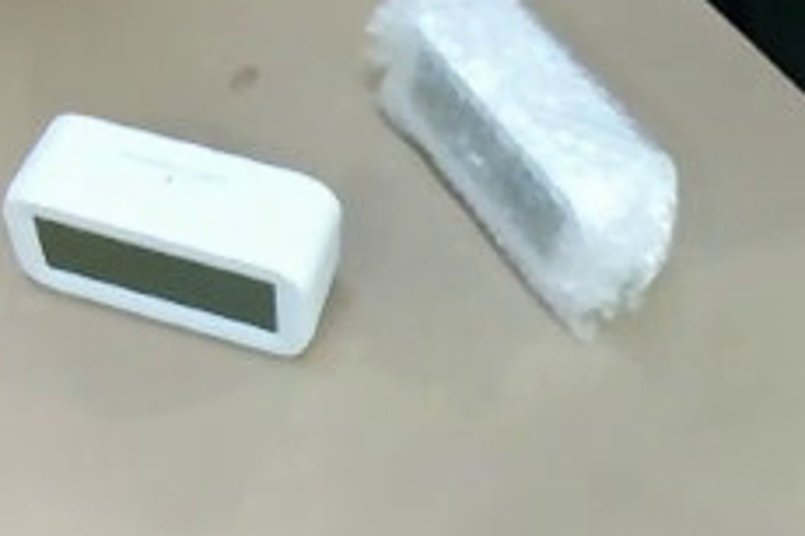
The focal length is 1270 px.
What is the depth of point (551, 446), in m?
0.544
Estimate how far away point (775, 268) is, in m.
0.605
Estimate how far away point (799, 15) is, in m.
0.789
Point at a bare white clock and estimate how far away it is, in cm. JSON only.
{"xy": [173, 232], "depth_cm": 48.8}
